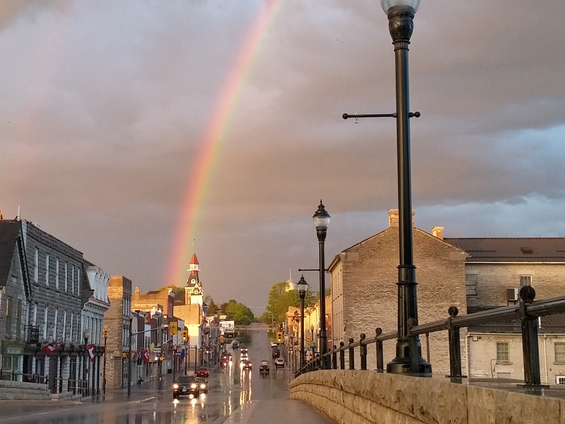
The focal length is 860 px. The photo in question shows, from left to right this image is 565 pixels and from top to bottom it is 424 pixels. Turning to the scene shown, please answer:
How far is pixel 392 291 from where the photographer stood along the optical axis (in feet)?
249

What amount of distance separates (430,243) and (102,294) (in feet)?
97.9

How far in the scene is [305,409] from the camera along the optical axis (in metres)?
21.7

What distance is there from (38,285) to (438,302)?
3450 centimetres

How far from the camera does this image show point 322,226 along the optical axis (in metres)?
26.2

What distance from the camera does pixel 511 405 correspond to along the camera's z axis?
17.9 feet

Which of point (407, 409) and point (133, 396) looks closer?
point (407, 409)

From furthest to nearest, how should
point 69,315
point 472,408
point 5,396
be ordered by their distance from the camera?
point 69,315, point 5,396, point 472,408

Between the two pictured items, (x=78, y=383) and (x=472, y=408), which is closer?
(x=472, y=408)

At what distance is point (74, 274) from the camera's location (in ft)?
223

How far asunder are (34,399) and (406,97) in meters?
34.9

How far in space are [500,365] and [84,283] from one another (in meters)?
34.5

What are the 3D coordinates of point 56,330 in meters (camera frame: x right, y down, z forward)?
(-16.43, 8.62, 61.88)

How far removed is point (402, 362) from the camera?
10.7 metres

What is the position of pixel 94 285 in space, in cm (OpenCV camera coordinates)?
(-1643, 636, 7437)

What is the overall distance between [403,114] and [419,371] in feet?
11.1

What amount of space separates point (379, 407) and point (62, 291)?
55.0 metres

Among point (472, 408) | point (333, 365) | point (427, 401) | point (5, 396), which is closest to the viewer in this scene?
point (472, 408)

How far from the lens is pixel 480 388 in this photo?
6.22m

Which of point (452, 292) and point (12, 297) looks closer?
point (12, 297)

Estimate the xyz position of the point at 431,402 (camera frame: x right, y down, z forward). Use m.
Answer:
(1.33, 1.70, 7.84)

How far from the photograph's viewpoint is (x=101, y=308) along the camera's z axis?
77606 millimetres

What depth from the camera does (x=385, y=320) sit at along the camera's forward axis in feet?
247
